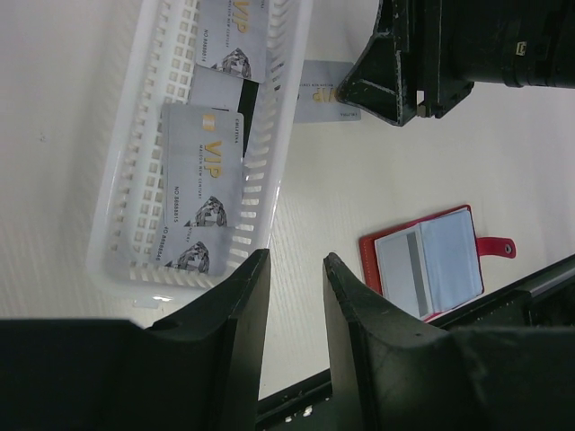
* **the surface at (126, 239) distance from lens (cm):** 23
* **depth of the surface at (430, 89) (cm):** 22
* **measured depth of the surface at (103, 353) (cm):** 3
* **nearer the camera, the surface at (411, 177) or the surface at (103, 117):** surface at (103, 117)
